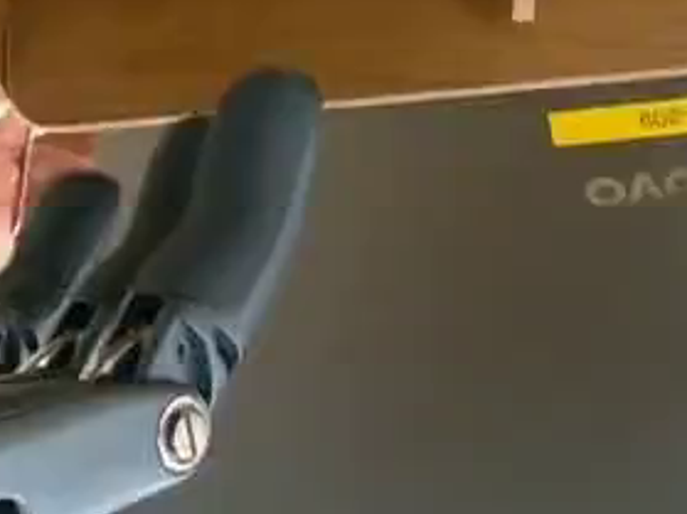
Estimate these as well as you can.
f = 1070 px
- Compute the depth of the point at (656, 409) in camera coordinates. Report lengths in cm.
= 29
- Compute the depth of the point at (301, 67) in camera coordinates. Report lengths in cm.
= 20
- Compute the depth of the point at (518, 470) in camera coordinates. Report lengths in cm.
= 28
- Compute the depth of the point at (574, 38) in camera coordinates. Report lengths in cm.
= 20
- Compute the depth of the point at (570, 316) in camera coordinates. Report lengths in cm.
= 30
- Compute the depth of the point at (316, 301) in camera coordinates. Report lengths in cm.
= 31
